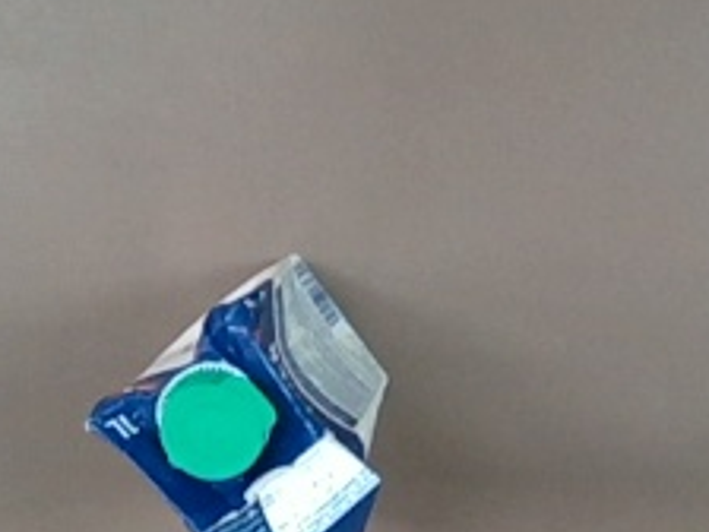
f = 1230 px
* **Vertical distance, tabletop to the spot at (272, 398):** 18.2 cm
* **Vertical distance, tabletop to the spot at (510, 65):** 0.0 cm
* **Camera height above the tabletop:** 54.5 cm
